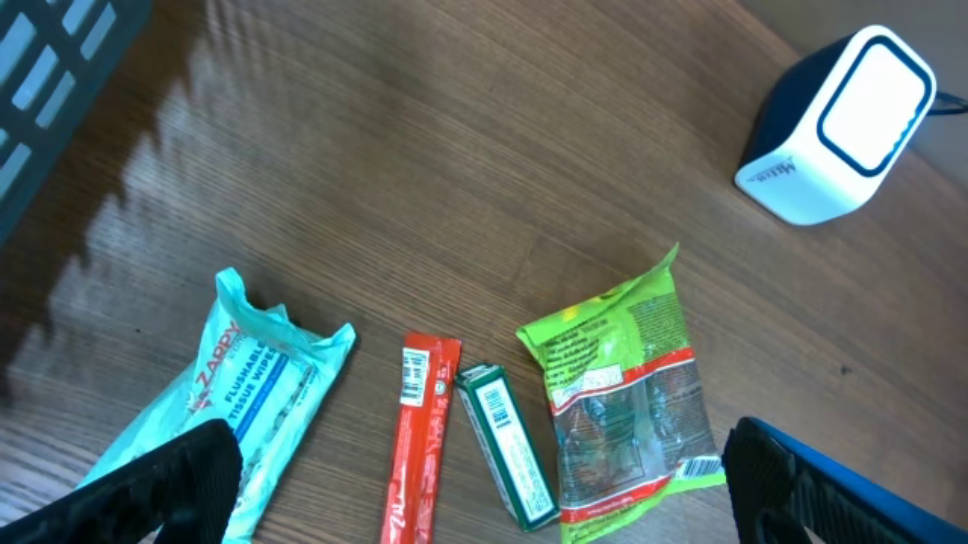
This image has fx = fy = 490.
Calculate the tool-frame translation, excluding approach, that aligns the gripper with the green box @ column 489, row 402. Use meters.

Right 0.003 m; down 0.116 m.

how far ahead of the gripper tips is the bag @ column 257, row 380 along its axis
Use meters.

Approx. 0.122 m.

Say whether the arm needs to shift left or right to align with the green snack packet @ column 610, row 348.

Right.

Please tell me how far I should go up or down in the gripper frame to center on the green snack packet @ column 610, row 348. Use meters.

Down 0.103 m.

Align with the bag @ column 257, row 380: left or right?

Left.

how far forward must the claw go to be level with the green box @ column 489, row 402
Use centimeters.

Approx. 14.6 cm.

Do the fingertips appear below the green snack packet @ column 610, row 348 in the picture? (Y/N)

Y.

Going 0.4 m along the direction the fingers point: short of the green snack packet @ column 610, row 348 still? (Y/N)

N.

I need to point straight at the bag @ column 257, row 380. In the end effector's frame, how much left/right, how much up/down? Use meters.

Left 0.112 m; down 0.082 m.

